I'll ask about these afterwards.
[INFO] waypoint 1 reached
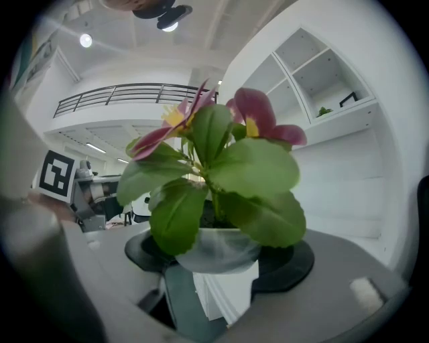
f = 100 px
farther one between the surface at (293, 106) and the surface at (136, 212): the surface at (136, 212)
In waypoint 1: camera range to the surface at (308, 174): 19.2 inches
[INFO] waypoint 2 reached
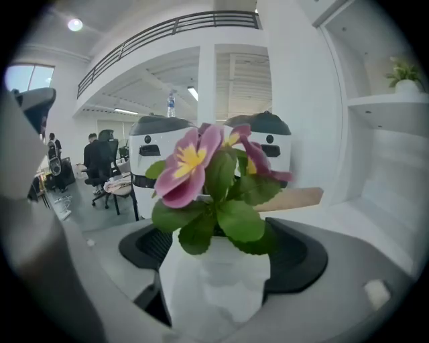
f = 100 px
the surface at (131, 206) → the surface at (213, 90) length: 68.4 inches
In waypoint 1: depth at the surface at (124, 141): 115.0 inches
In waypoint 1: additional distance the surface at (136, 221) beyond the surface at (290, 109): 12.8 inches
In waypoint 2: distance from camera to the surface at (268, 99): 114.5 inches
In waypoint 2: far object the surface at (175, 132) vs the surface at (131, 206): the surface at (131, 206)
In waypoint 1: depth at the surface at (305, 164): 19.9 inches
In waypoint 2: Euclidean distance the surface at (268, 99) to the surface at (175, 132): 150.5 inches
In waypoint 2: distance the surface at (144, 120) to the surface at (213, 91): 38.2 inches
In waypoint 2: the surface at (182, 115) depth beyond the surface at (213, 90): 112.0 inches
